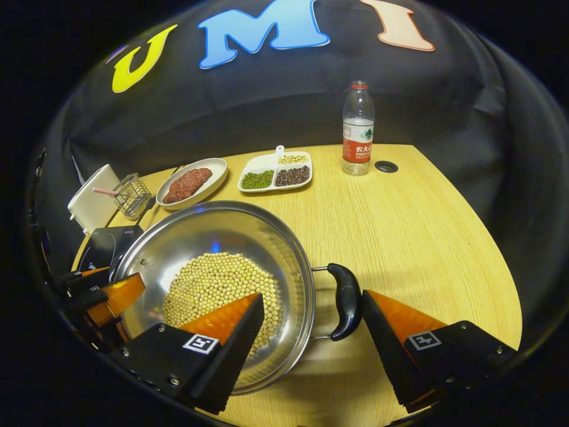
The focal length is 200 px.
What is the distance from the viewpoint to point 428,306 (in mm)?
153

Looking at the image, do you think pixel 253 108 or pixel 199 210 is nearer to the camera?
pixel 199 210

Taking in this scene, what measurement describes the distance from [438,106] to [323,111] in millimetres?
333

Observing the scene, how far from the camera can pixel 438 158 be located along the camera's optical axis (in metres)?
0.423

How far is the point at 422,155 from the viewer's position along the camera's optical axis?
0.397m

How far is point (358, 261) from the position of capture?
227 millimetres

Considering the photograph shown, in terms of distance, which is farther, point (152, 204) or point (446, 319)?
point (152, 204)

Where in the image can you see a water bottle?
(358, 127)

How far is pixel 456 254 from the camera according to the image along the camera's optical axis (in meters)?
0.190

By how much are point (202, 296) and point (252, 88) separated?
510 millimetres

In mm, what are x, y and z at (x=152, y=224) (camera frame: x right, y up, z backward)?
(-314, -26, -374)

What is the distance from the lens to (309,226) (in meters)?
0.288

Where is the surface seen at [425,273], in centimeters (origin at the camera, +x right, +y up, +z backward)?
(18.0, -8.8, -18.7)

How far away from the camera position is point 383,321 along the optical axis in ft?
0.283

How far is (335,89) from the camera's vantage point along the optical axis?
363mm

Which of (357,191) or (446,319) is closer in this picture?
(446,319)

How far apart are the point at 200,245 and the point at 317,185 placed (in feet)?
0.801

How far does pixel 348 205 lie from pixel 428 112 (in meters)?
0.409
